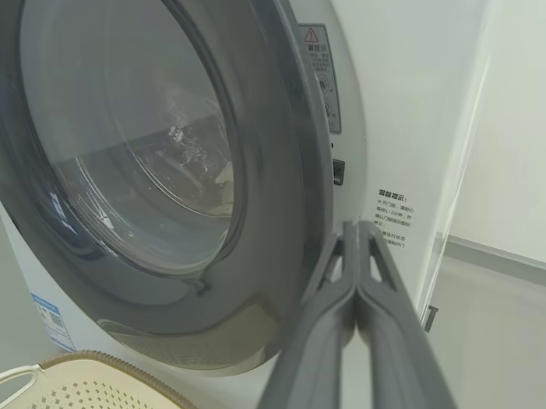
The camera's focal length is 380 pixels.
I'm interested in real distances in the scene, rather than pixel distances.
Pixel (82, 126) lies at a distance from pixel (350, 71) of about 33 centimetres.
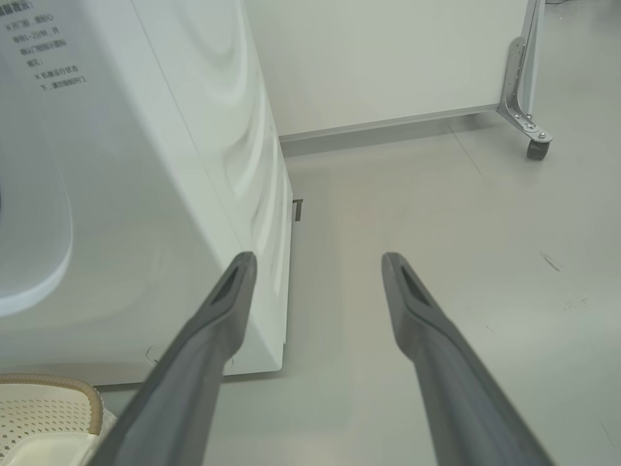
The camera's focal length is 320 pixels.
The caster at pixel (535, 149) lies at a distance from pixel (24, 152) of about 90 centimetres.
